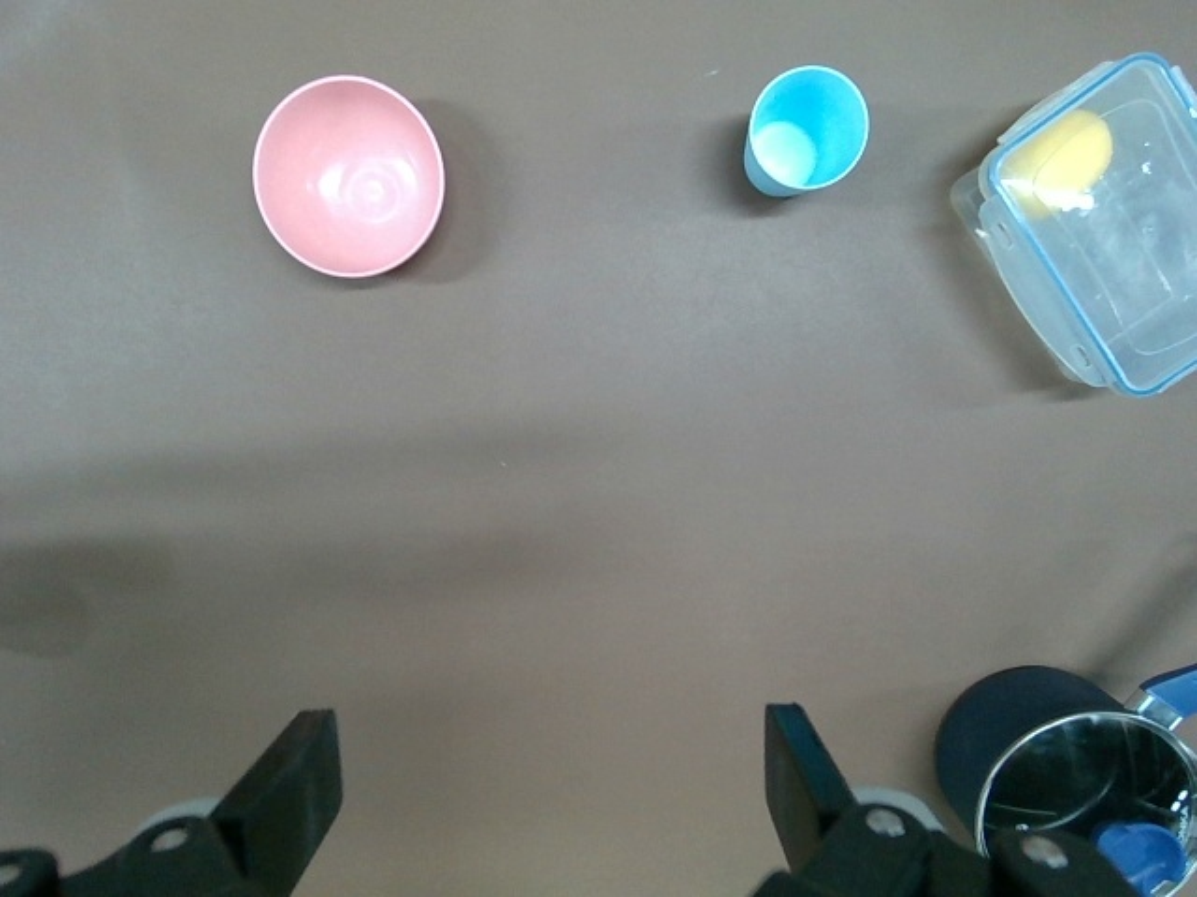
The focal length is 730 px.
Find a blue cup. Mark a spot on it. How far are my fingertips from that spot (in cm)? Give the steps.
Where the fingertips would meet: at (555, 714), depth ≈ 16.4 cm
Blue cup: at (808, 126), depth ≈ 52.3 cm
Forward = object depth - fingertip depth = 52.3 - 16.4 = 35.9 cm
Right of the fingertips ≈ 16.0 cm
Down from the fingertips ≈ -29.7 cm
Straight-line distance = √(forward² + right² + down²) = √(35.9² + 16.0² + (-29.7)²) = 49.3 cm
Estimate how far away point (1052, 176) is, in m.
0.481
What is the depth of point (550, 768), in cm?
61.7
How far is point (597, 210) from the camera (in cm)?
54.9
